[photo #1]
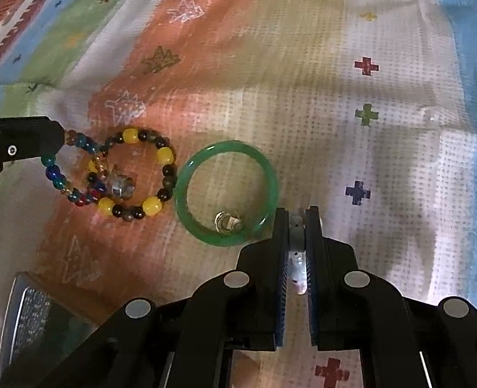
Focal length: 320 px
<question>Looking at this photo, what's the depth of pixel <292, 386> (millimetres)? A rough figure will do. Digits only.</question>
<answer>161</answer>
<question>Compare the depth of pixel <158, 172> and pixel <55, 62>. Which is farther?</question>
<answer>pixel <55, 62></answer>
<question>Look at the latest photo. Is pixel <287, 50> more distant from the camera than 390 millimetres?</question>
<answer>No</answer>
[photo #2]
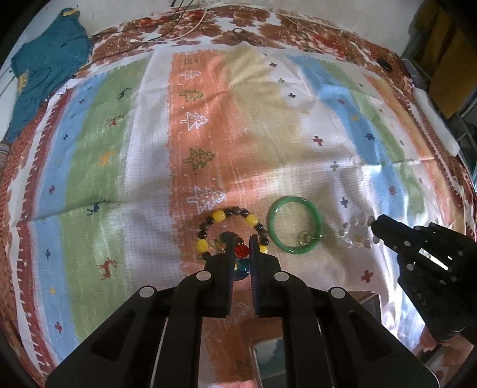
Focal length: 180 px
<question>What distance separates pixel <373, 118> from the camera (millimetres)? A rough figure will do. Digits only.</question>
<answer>345</answer>
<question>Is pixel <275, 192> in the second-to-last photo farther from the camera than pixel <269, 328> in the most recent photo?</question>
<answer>Yes</answer>
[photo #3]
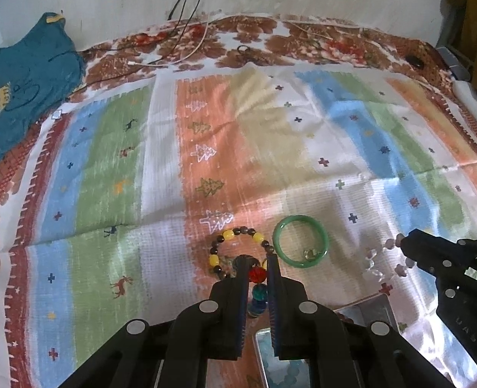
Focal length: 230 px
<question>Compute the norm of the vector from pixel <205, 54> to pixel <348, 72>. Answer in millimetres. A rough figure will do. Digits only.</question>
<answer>436</answer>
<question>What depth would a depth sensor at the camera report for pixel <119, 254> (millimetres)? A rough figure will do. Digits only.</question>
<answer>270</answer>
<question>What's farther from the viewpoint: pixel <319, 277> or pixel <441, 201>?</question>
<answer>pixel <441, 201></answer>
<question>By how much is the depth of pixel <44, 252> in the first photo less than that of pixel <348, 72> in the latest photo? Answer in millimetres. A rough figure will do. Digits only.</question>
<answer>372</answer>
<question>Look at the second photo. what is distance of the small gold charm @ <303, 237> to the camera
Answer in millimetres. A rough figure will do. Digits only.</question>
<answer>217</answer>
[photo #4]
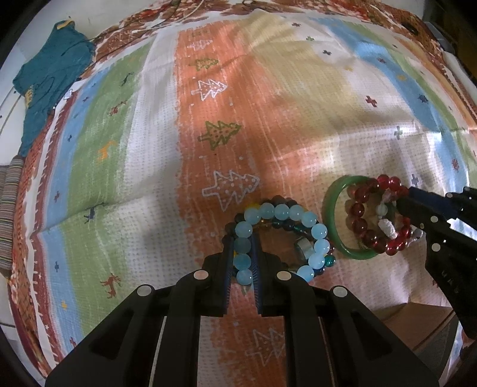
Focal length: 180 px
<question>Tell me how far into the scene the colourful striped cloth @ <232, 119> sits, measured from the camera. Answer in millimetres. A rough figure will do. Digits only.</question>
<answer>171</answer>
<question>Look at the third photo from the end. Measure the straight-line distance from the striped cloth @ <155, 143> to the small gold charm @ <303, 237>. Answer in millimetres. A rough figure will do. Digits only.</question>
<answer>238</answer>
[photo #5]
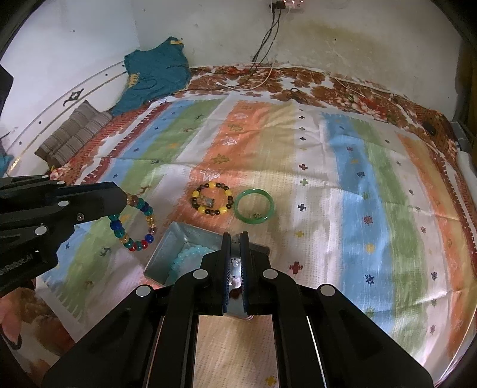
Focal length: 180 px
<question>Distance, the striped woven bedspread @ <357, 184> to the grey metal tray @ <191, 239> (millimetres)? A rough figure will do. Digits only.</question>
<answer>349</answer>
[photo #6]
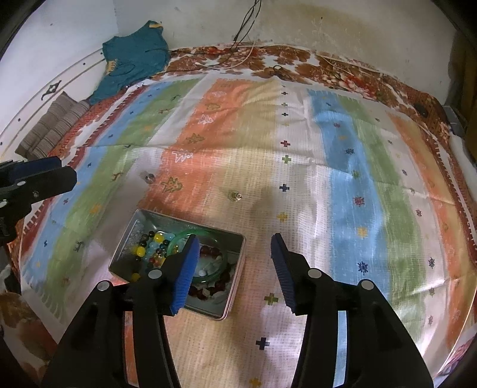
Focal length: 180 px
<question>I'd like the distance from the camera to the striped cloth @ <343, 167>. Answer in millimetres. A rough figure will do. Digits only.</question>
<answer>306</answer>
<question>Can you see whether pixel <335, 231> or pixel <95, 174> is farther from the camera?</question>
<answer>pixel <95, 174></answer>
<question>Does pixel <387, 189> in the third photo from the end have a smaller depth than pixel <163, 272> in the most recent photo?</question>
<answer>No</answer>
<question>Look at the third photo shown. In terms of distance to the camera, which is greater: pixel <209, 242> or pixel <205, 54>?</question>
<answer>pixel <205, 54></answer>
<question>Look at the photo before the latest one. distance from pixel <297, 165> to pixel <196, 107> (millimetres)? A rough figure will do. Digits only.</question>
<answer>450</answer>
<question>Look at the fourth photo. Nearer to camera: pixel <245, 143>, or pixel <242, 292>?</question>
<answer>pixel <242, 292></answer>
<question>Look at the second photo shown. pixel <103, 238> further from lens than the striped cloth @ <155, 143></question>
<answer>No</answer>
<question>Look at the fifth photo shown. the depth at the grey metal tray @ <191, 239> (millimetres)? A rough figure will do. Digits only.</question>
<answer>271</answer>
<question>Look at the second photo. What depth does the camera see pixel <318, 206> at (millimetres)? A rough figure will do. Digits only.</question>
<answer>233</answer>
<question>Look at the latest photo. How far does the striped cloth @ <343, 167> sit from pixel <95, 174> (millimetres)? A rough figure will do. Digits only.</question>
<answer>529</answer>
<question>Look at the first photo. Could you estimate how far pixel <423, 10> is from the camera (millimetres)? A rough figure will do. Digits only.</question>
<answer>232</answer>
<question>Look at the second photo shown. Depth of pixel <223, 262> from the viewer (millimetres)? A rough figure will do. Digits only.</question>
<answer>88</answer>
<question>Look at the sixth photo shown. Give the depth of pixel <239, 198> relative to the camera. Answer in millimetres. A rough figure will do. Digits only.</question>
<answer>287</answer>
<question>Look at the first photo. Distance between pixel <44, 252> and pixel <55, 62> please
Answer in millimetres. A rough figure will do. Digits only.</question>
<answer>224</answer>
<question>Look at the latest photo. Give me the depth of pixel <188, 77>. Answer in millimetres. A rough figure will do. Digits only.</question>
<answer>578</answer>
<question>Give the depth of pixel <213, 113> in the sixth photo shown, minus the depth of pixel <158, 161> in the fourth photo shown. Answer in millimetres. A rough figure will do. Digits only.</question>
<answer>258</answer>
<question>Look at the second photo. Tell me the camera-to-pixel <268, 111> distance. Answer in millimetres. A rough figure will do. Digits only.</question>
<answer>282</answer>
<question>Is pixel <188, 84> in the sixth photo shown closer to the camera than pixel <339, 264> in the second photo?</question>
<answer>No</answer>
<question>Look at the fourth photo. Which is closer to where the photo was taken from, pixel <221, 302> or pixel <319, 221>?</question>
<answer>pixel <221, 302></answer>
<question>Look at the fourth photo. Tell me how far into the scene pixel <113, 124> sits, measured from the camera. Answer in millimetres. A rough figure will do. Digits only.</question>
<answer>189</answer>
